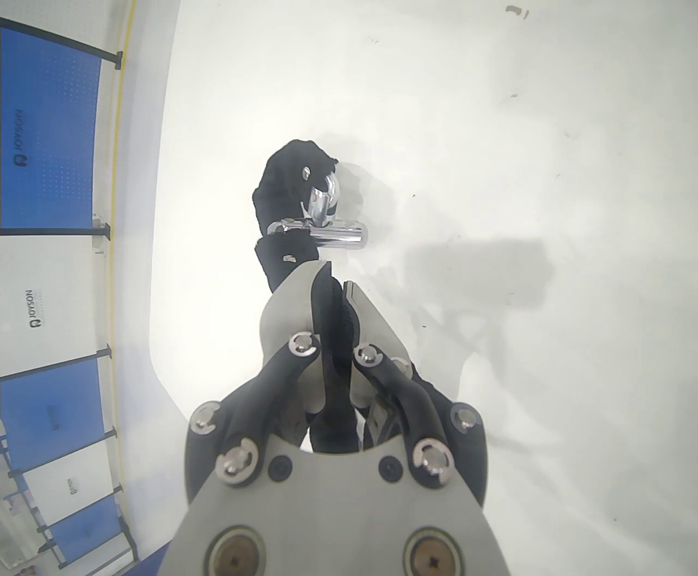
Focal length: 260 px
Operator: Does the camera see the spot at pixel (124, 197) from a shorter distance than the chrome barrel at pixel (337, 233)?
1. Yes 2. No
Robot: 2. No
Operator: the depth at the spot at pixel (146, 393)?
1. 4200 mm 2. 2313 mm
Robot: 2. 2313 mm
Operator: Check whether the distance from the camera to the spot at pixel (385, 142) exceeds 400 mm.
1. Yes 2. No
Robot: 2. No
